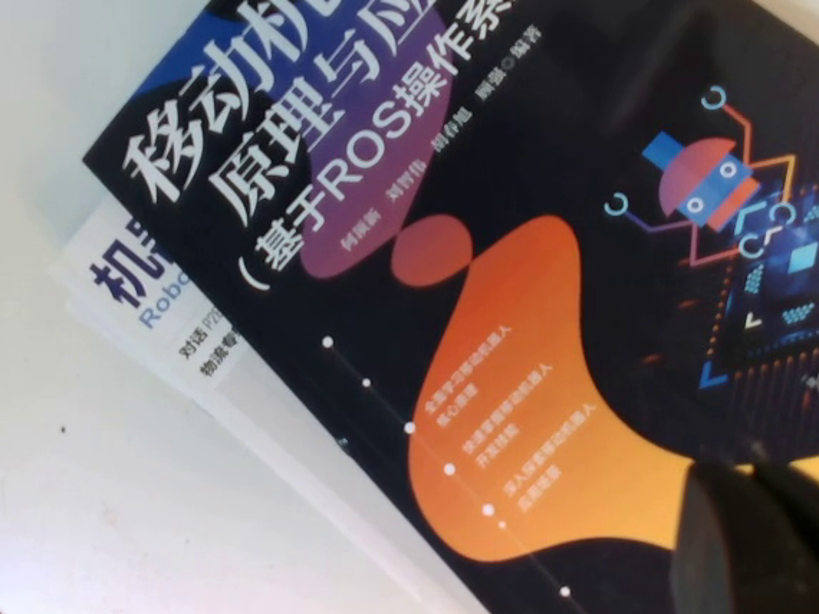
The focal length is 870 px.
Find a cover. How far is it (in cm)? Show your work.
Position in the image: (513, 187)
Endpoints: (319, 419), (766, 13)
Size in pixels = sqrt((766 - 319)**2 + (419 - 13)**2) = 604 px
Actual size ~ 17.6 cm
Depth = focal length * actual size / size in pixels = 870 * 17.6 / 604 = 25.4 cm
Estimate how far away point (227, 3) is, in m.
0.305
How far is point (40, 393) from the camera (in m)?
0.378
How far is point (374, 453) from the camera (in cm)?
26.2
